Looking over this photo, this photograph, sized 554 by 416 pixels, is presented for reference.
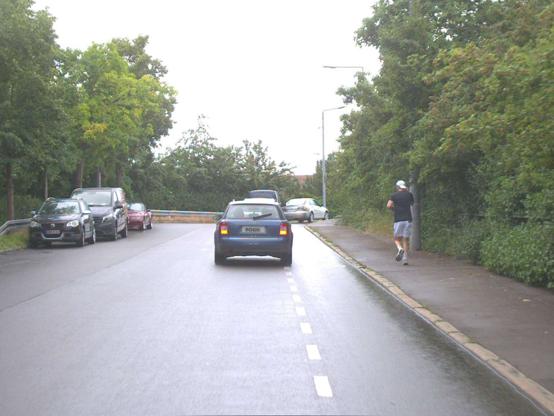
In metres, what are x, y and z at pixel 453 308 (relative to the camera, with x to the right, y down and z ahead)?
(2.36, 1.34, 15.90)

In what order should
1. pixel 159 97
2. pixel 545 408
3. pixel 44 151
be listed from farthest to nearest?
1. pixel 159 97
2. pixel 44 151
3. pixel 545 408

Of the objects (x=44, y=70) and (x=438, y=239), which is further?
(x=44, y=70)

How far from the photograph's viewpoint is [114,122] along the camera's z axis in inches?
1963

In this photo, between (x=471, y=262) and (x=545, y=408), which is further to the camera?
(x=471, y=262)

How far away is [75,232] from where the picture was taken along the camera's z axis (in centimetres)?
3604

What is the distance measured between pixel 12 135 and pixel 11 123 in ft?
2.52

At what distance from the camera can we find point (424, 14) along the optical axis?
2924 cm

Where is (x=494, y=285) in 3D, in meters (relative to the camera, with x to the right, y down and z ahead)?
(3.49, 1.23, 19.04)

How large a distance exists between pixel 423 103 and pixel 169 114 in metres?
36.0

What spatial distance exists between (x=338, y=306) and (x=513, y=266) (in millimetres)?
4708

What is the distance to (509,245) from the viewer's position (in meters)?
20.8

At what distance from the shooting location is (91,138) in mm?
52140

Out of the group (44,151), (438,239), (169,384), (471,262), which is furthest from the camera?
(44,151)

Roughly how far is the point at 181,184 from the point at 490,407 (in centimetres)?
7035

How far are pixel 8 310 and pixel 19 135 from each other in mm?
22233

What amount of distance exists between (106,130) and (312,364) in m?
39.9

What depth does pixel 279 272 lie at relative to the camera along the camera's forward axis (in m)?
23.9

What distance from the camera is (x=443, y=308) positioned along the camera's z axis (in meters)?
15.9

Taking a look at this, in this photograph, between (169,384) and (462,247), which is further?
(462,247)

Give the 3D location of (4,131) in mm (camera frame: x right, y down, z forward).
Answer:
(-8654, -2404, 37631)

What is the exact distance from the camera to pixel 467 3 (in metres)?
34.0

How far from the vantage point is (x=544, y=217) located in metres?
19.6
